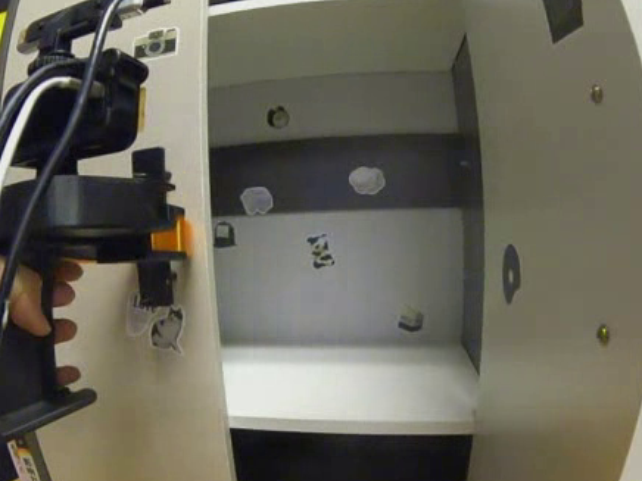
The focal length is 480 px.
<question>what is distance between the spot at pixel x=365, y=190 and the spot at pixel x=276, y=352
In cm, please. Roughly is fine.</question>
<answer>26 cm</answer>
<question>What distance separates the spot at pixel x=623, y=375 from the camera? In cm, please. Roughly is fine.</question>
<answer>12 cm</answer>
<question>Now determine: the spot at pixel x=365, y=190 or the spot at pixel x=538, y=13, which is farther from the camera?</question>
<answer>The spot at pixel x=365, y=190</answer>
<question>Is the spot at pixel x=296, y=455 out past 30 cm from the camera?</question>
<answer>Yes</answer>
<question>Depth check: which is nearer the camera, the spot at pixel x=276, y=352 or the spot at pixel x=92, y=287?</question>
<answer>The spot at pixel x=92, y=287</answer>
